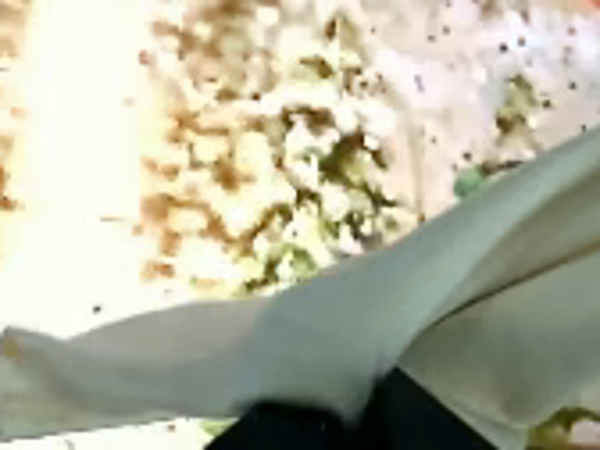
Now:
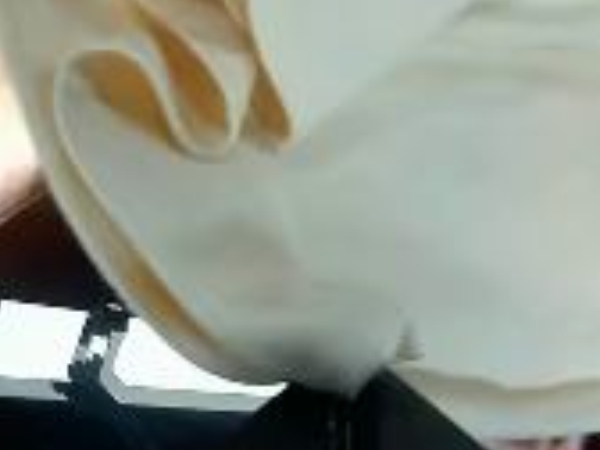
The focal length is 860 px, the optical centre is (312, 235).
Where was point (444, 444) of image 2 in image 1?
on the gripper
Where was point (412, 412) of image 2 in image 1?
on the gripper
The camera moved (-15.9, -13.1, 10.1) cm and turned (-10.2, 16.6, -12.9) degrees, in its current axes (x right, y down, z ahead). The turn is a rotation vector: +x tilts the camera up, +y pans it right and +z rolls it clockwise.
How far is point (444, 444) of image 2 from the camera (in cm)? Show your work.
In image 1: it moves with the camera, so can't triangulate
Depth ~ 12.4 cm
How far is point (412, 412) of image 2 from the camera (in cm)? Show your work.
In image 1: it moves with the camera, so can't triangulate
Depth ~ 13.6 cm
